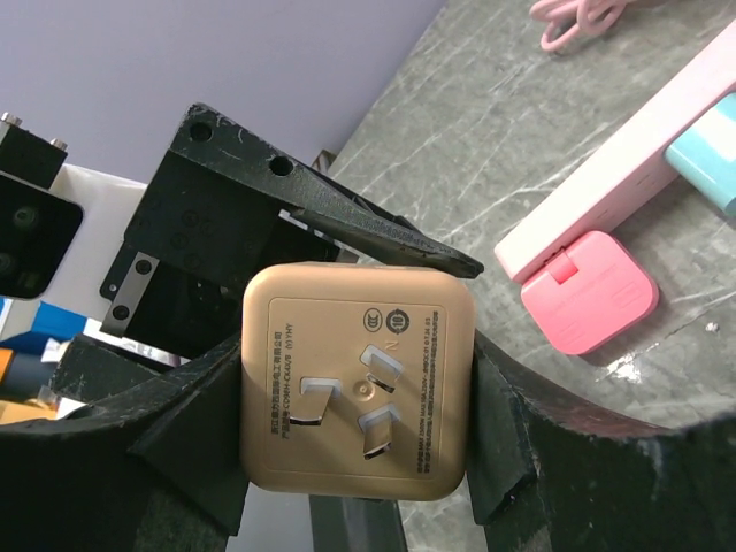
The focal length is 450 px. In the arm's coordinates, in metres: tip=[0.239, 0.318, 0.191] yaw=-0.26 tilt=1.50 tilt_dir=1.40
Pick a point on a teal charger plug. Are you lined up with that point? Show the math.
Teal charger plug: pixel (704, 152)
Where the gripper would land if lowered vertically: (633, 422)
Error right in the picture ≈ 0.089 m
Error up in the picture ≈ 0.104 m
Picture right, in the arm's axes = (cos(yaw), sin(yaw)) = (cos(-0.26), sin(-0.26)) = (0.966, -0.257)
Picture up, in the arm's axes = (-sin(yaw), cos(yaw)) = (0.257, 0.966)
Move = error right * picture right + error up * picture up = 0.089 * (0.966, -0.257) + 0.104 * (0.257, 0.966) = (0.113, 0.078) m
Target = tip + move = (0.239, 0.318) + (0.113, 0.078) = (0.352, 0.396) m
Length of the move = sqrt(0.113^2 + 0.078^2) = 0.137 m
Lined up (within 0.02 m)? 0.137 >= 0.02, so no
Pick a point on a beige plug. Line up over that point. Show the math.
Beige plug: pixel (359, 351)
Where the gripper would land if lowered vertically: (633, 422)
Error right in the picture ≈ 0.030 m, ignoring height (the point only appears left of the landing spot because of the viewpoint)
Error up in the picture ≈ -0.023 m, ignoring height (the point only appears above the landing spot because of the viewpoint)
Picture right, in the arm's axes = (cos(yaw), sin(yaw)) = (cos(-0.26), sin(-0.26)) = (0.966, -0.257)
Picture up, in the arm's axes = (-sin(yaw), cos(yaw)) = (0.257, 0.966)
Move = error right * picture right + error up * picture up = 0.030 * (0.966, -0.257) + (-0.023) * (0.257, 0.966) = (0.023, -0.030) m
Target = tip + move = (0.239, 0.318) + (0.023, -0.030) = (0.262, 0.288) m
Length of the move = sqrt(0.023^2 + (-0.030)^2) = 0.038 m
Lined up before the move (within 0.02 m)? 0.038 >= 0.02, so no
